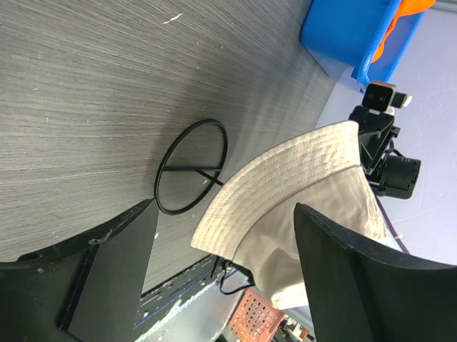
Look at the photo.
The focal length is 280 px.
Where, right or left, would the blue bin seen at (343, 31) be in a top-bottom flipped copy of the picture?
right
From which side should air be blown at the blue bin seen at (343, 31) to move it toward the photo's middle, right or left?
right
